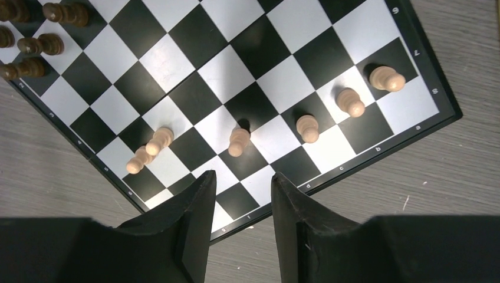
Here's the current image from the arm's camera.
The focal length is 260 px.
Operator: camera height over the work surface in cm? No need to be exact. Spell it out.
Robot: twenty-one centimetres
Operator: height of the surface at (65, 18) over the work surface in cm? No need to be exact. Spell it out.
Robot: three centimetres
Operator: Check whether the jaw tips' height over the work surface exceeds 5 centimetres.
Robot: yep
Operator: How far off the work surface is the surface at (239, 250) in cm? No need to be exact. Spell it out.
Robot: zero centimetres
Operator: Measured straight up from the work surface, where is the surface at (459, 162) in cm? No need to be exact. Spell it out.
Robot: zero centimetres
